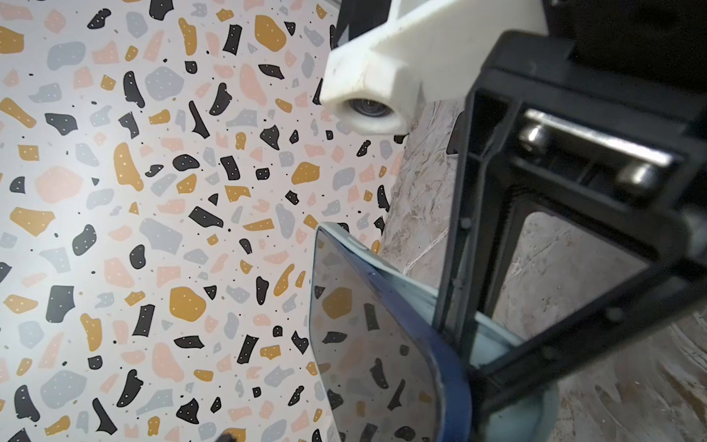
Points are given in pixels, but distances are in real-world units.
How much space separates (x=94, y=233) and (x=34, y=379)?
231 mm

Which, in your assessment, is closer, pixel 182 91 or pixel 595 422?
pixel 595 422

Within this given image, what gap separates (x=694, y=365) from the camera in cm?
25.8

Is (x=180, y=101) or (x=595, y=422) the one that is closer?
(x=595, y=422)

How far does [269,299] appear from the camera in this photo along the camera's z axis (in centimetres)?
66.8

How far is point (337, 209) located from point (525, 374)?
0.663 metres

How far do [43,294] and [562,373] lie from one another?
0.704m

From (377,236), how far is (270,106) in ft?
1.083

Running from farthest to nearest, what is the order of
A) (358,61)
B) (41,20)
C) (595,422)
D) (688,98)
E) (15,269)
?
(41,20), (15,269), (595,422), (358,61), (688,98)

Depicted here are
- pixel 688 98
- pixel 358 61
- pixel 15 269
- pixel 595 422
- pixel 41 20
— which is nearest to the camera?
pixel 688 98

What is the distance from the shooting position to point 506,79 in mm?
85

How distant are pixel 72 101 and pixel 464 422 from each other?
28.28 inches

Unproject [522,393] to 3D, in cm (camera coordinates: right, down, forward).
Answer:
(3.9, 3.8, 8.0)

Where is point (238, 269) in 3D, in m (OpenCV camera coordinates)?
(-0.220, 0.089, 0.648)

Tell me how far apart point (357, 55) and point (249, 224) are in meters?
0.572

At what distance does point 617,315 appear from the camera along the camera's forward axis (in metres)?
0.070

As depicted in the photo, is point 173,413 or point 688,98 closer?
point 688,98

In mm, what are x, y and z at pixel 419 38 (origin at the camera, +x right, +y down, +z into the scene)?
(20, -53, 118)

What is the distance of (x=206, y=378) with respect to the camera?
60.9 centimetres

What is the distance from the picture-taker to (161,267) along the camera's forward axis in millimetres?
595

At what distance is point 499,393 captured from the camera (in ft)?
0.273

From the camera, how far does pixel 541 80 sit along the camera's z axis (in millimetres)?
80

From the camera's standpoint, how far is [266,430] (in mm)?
645
